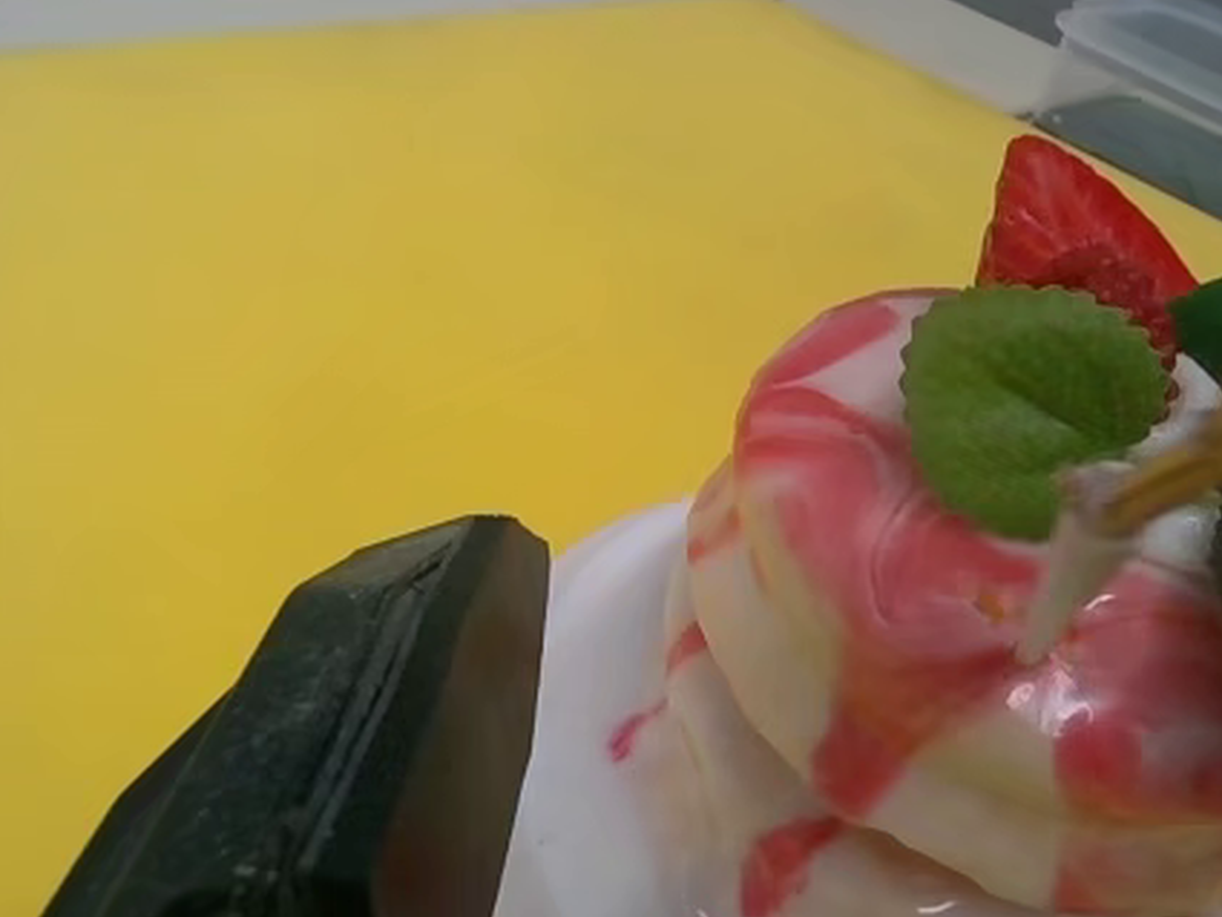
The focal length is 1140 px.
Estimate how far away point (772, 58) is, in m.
0.457
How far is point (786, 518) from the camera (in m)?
0.114
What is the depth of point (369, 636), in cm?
7.0
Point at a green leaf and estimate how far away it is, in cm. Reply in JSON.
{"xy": [1025, 383], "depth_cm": 10.4}
